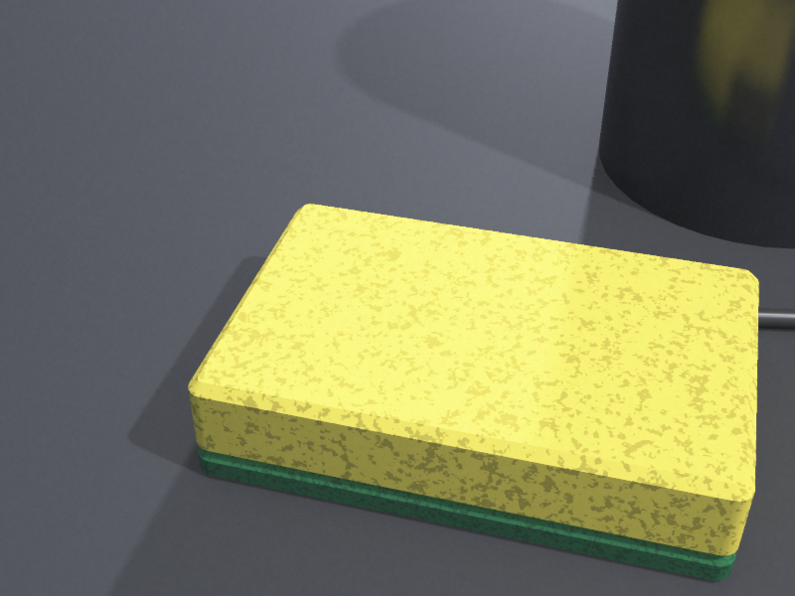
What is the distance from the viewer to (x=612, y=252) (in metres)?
0.238

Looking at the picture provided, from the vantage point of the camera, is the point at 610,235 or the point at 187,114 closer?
the point at 610,235

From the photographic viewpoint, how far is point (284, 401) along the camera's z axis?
20.2 centimetres

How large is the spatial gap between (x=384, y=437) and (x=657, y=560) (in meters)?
0.054

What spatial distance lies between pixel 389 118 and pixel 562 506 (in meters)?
0.170

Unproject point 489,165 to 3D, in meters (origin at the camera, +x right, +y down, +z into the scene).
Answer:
(0.026, -0.038, 0.314)

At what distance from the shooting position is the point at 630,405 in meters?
0.200

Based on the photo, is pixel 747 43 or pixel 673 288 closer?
pixel 673 288

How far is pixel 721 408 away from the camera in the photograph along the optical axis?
0.655 feet

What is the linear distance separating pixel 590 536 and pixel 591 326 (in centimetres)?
4.2

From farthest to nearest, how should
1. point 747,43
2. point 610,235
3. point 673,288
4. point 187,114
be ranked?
point 187,114
point 610,235
point 747,43
point 673,288

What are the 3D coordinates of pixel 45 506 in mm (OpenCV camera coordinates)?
(-68, 40, 213)

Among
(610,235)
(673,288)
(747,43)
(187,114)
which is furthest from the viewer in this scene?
(187,114)

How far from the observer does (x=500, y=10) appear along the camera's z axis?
401mm

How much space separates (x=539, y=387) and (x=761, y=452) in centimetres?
5.4

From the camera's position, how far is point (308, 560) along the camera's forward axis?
0.202m

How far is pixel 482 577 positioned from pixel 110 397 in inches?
3.58

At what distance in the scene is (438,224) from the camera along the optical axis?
0.810 ft

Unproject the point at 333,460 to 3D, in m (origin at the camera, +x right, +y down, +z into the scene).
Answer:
(-0.012, 0.030, 0.205)

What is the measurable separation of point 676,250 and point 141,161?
0.497 feet

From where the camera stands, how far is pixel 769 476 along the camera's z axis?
8.63 inches

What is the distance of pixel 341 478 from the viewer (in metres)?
0.211
